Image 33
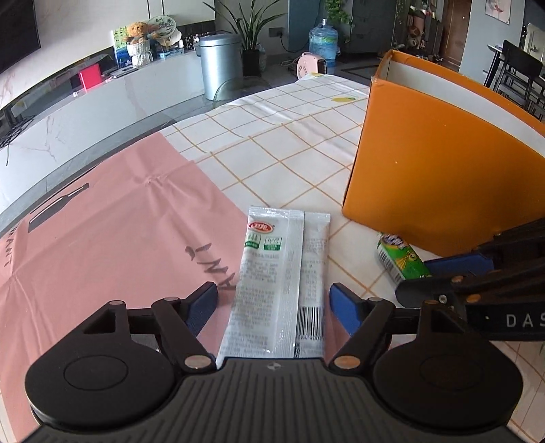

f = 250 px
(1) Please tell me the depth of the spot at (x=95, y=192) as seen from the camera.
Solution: 22.8 cm, roughly.
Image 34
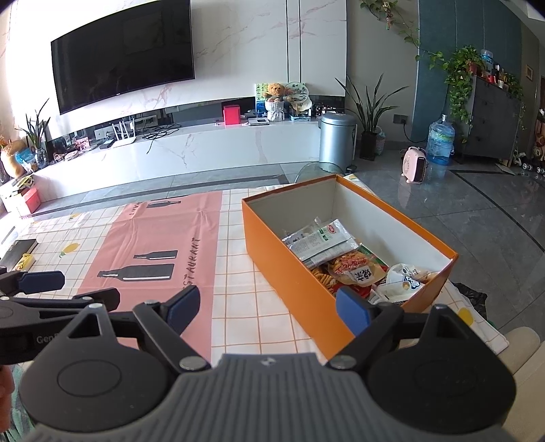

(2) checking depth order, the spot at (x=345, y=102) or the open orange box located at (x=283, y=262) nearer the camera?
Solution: The open orange box located at (x=283, y=262) is nearer the lens.
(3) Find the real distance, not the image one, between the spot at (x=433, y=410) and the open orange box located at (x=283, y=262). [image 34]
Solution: I get 30.9 cm.
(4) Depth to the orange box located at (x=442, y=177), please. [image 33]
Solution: 13.6 cm from the camera.
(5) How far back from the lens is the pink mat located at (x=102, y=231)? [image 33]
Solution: Around 19.2 cm.
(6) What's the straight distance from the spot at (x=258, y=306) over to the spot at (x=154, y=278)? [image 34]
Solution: About 20.5 cm, straight-line.
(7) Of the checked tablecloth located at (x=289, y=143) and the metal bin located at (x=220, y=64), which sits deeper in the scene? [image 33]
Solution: The metal bin is further.
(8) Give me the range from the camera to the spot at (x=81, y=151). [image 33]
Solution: Depth: 107.5 cm.
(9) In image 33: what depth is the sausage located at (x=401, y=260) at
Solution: I'd say 15.7 cm.
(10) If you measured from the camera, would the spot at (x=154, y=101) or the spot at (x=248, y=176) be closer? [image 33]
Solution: The spot at (x=248, y=176) is closer to the camera.
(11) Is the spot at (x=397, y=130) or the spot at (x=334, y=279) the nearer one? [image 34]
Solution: The spot at (x=334, y=279).
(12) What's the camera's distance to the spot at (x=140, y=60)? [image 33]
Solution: 111.2 cm.
